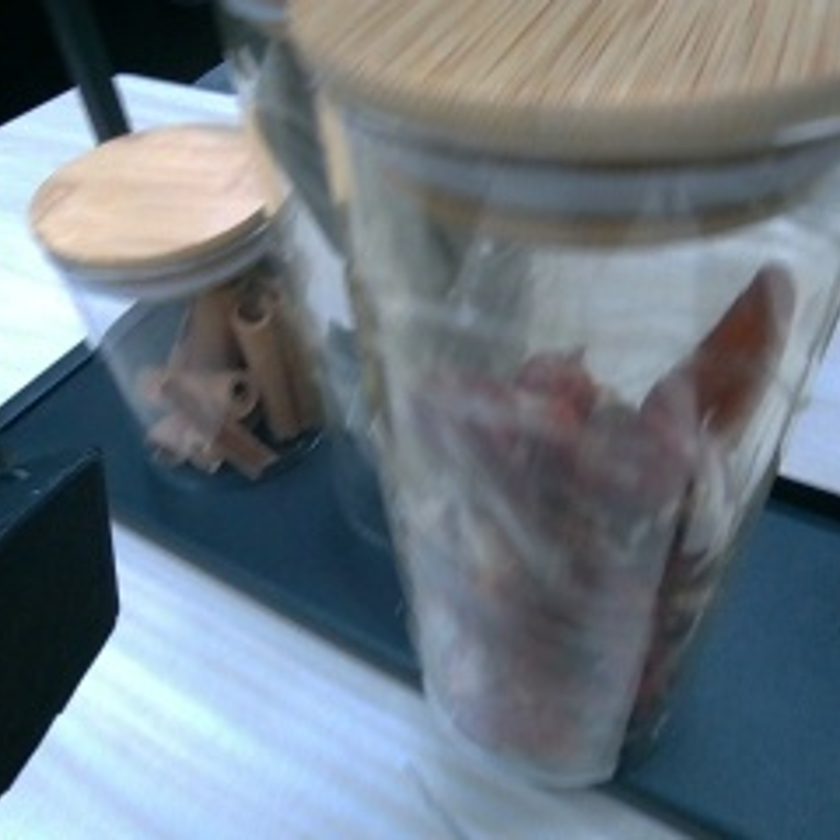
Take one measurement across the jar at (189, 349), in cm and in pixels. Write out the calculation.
True span ≈ 10.4 cm
Edges: (124, 137), (230, 481)
Span in pixels = √((230 − 124)² + (481 − 137)²) = 360 px
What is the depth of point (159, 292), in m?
0.183
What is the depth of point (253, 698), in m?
0.208
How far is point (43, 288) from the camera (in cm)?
35.6
